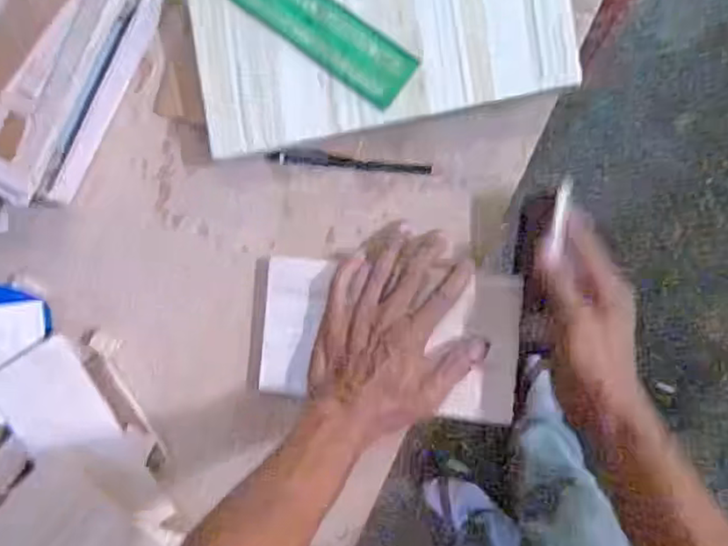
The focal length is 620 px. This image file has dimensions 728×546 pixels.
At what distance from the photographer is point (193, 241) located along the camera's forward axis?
542 mm

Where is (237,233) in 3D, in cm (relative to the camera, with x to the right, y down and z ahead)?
(-11.3, -3.4, 54.0)

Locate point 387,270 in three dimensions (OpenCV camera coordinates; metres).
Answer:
(0.017, -0.001, 0.499)

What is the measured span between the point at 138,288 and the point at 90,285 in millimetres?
45

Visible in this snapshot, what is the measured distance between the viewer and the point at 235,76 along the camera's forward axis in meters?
0.51

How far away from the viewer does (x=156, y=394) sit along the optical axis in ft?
1.77

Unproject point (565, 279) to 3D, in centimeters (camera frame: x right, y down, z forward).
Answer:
(14.4, 0.5, 46.0)

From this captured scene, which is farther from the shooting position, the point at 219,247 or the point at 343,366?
the point at 219,247

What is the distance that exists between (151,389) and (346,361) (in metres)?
0.19

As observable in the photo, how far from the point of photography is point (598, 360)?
432 millimetres

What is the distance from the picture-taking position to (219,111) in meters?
0.51

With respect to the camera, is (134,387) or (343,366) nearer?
(343,366)

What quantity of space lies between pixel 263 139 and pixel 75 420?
298mm

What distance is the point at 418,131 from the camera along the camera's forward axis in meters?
0.51

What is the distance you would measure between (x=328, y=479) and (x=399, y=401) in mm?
87

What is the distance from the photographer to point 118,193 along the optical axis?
1.783 ft

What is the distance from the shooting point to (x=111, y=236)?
54.3cm

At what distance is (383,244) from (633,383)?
20.8cm

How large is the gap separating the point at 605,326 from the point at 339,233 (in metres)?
0.22

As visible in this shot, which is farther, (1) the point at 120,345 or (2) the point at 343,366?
(1) the point at 120,345

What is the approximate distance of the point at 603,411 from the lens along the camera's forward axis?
0.42 meters
